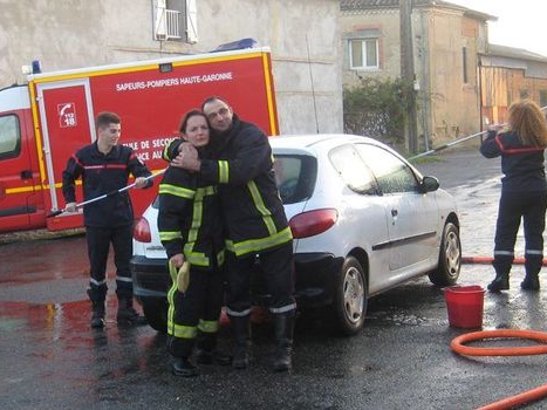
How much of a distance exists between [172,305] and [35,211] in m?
9.57

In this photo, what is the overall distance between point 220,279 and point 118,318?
215 cm

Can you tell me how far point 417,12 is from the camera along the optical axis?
148 ft

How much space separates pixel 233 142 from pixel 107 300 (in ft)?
12.9

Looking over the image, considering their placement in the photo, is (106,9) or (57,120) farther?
(106,9)

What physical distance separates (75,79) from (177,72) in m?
1.48

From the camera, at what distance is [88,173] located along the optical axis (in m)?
8.47

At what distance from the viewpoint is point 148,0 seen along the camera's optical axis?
24.1m

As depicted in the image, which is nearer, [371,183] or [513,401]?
[513,401]

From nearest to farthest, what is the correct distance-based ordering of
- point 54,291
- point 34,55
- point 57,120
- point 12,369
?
point 12,369 < point 54,291 < point 57,120 < point 34,55

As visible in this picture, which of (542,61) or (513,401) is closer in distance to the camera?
(513,401)

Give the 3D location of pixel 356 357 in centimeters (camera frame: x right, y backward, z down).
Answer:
(55, -693, 101)

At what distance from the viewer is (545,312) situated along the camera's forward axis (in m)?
8.17

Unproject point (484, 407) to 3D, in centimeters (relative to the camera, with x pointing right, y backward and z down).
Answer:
(111, -549, 106)

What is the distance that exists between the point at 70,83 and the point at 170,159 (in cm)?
918

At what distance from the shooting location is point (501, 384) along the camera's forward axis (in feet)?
19.8

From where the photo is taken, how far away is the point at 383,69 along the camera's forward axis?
46.2m

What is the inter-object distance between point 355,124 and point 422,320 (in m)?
34.9

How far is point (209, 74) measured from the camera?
50.6 feet

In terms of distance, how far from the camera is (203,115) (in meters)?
6.47

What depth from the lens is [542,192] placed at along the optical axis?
9.22 metres

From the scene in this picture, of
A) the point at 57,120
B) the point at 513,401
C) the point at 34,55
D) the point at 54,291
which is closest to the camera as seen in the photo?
the point at 513,401

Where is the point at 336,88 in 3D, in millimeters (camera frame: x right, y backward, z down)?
(1875, -30936, -3456)
